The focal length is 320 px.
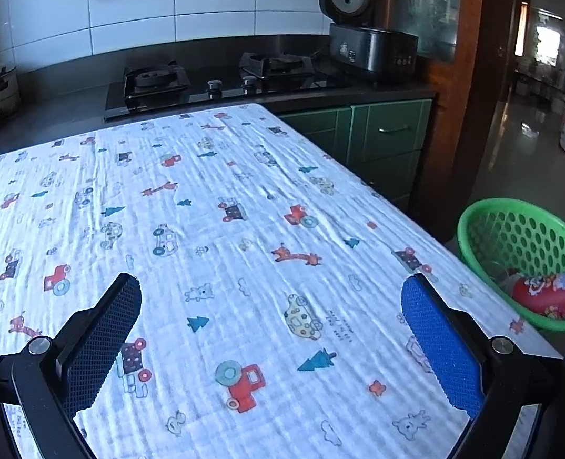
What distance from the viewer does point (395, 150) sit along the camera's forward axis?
111.1 centimetres

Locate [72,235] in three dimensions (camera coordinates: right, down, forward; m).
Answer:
(-0.252, 0.015, 0.334)

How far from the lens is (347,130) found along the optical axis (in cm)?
95.6

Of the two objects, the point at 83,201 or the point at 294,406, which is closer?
the point at 294,406

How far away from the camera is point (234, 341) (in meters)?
0.251

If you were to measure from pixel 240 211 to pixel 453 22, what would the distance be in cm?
112.4

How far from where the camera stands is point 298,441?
188 millimetres

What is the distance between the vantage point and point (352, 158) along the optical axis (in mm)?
1034

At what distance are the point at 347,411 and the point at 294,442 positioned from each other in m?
0.045

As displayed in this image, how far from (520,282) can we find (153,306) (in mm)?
427

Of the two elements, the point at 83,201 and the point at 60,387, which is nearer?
the point at 60,387

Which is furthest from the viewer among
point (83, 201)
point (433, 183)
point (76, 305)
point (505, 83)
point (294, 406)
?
point (505, 83)

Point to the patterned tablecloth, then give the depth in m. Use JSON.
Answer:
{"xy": [215, 240], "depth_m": 0.346}

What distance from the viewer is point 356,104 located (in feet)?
3.009

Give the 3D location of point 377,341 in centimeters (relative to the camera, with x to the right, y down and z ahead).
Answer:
(7.9, 9.6, 25.3)

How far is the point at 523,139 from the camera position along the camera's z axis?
2.835m

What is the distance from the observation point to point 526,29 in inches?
141.20

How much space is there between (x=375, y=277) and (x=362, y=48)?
0.912 metres

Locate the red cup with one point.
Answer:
(553,293)
